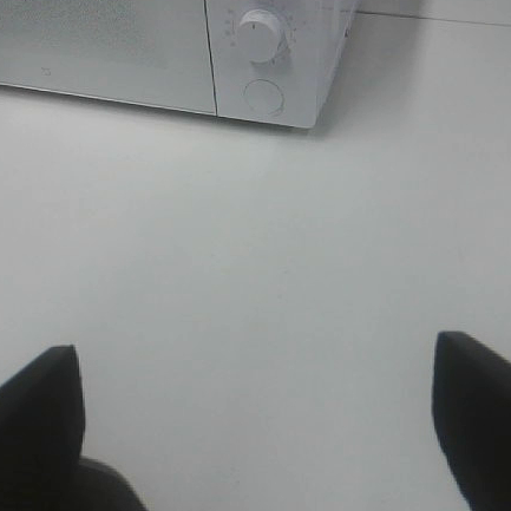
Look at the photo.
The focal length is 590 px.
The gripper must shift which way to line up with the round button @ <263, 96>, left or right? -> Right.
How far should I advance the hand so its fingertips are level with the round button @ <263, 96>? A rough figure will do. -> 42 cm.
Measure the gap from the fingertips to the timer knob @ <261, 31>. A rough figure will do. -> 38 cm.
